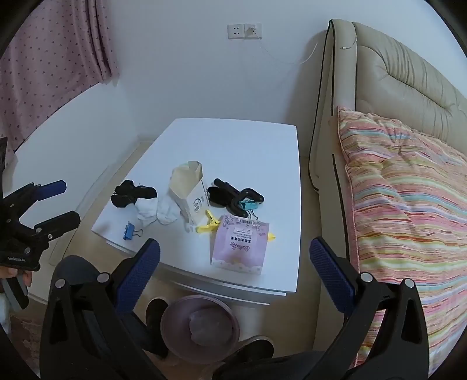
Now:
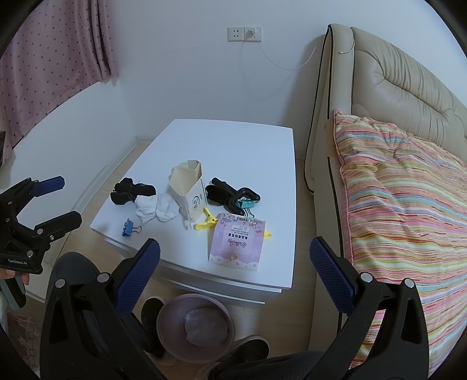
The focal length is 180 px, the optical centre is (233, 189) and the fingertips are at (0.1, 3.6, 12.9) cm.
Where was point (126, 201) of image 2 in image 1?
[127, 204]
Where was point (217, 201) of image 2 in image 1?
[219, 203]
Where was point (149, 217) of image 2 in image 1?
[150, 220]
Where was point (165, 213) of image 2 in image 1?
[166, 216]
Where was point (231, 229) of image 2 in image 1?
[233, 232]
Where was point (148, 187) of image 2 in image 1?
[149, 189]
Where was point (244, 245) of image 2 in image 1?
[247, 248]
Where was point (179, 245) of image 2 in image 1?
[180, 248]
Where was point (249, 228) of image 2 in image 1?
[252, 231]
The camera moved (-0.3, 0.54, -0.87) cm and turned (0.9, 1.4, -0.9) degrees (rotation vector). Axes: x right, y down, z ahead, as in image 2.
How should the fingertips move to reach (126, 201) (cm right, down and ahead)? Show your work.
In image 1: (127, 204)
Lens distortion: too large to triangulate
Depth ≈ 27.8 cm
Right of the camera ≈ -19.1 cm
Down from the camera ≈ 2.2 cm
Offset = (right, down, depth) − fingertips = (-19.1, 2.2, 27.8) − (0.1, 3.6, 12.9) = (-19.2, -1.4, 14.9) cm
Between the fingers? no
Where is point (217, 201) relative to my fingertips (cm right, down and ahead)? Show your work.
In image 1: (219, 203)
Lens distortion: small
Without the rotation = (219, 203) rotated by (-0.9, -1.4, 0.9) degrees = (214, 206)
Shift in y = 206 − 201 = 5 px, too small to triangulate
Depth ≈ 27.5 cm
Right of the camera = (x − centre x) × depth / focal length = (217 − 233) × 27.5 / 180 = -2.4 cm
Down from the camera = (y − centre y) × depth / focal length = (201 − 189) × 27.5 / 180 = 1.8 cm
Offset = (right, down, depth) − fingertips = (-2.4, 1.8, 27.5) − (0.1, 3.6, 12.9) = (-2.5, -1.8, 14.6) cm
Between the fingers? no
